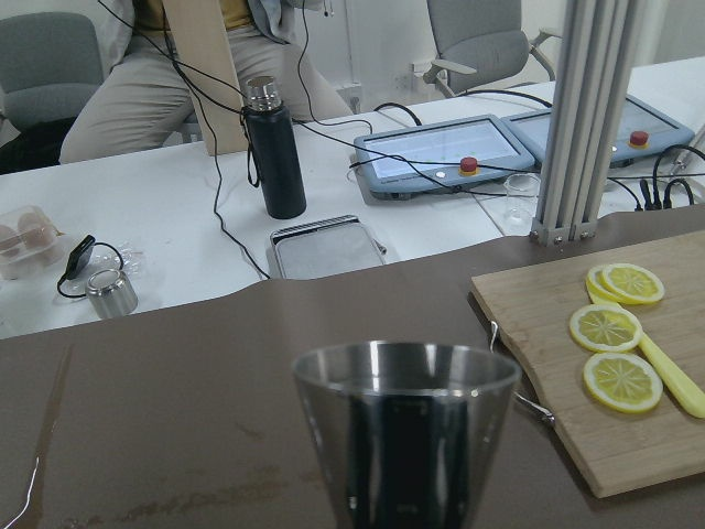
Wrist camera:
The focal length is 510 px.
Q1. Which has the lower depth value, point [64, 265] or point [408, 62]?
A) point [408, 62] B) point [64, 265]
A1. B

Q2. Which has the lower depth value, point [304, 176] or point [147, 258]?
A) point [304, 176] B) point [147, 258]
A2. B

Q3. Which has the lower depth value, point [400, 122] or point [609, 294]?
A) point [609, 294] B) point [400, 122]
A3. A

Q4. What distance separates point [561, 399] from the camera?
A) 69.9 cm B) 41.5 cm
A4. B

